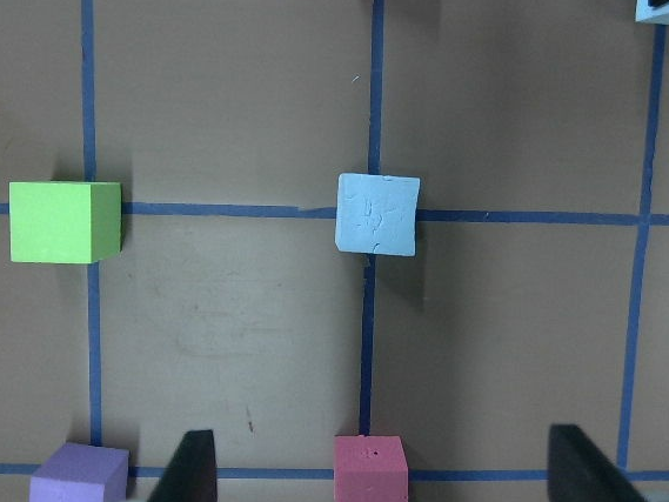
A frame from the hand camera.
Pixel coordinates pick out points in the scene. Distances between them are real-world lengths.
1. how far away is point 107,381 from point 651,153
52.0 centimetres
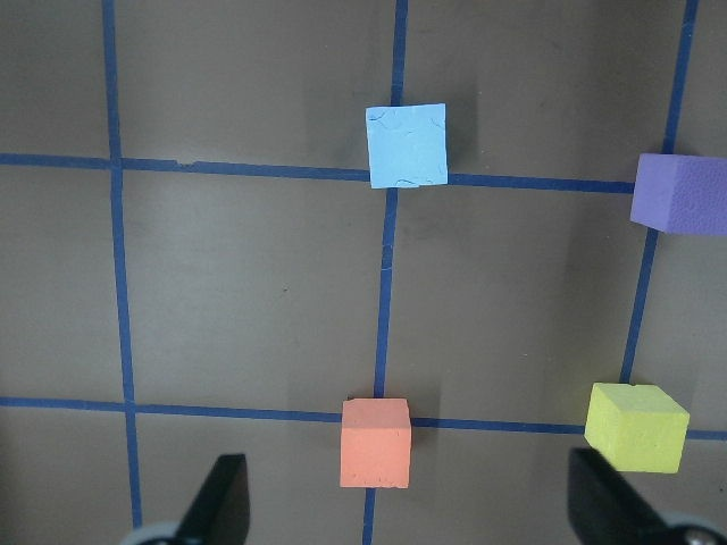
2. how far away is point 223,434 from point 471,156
36.1 centimetres
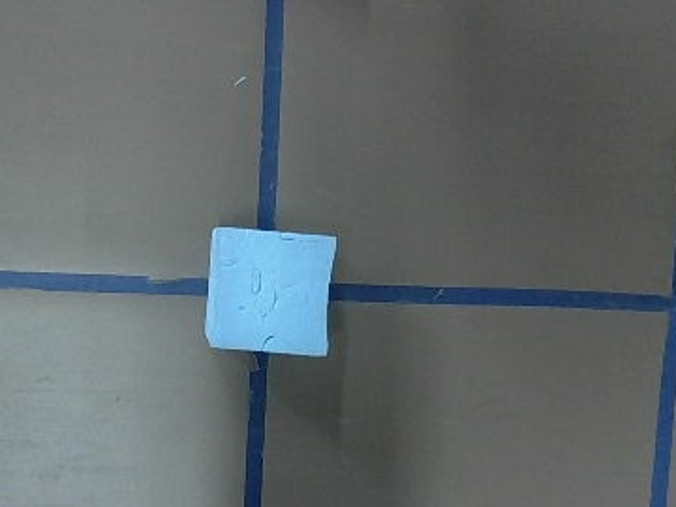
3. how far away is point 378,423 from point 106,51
25.7 centimetres
